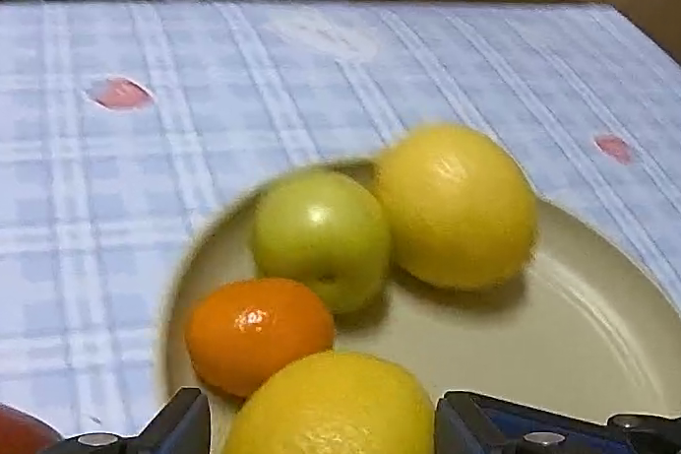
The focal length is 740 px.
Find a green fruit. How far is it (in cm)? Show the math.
Pixel: (319, 230)
Edge pixels: (259, 201), (387, 269)
Size in the image = √((387 − 259)² + (269 − 201)²) = 145 px
True size ≈ 4.7 cm
Depth = focal length × true size ÷ size in the image = 740 × 4.7 ÷ 145 = 24.0 cm
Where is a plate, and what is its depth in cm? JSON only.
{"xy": [581, 338], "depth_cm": 27.4}
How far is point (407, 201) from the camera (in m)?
0.252
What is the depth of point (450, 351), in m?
0.257
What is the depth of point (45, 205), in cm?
26.7
